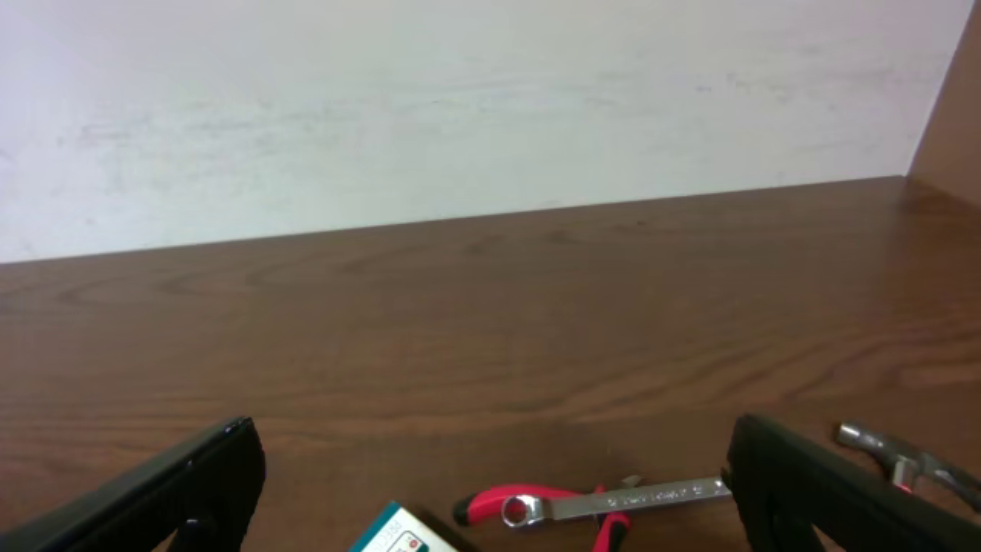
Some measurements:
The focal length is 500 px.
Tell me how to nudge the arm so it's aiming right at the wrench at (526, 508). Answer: 0.021 meters to the right, 0.150 meters down
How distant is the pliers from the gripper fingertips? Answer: 0.191 meters
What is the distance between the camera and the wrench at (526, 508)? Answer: 0.261 meters
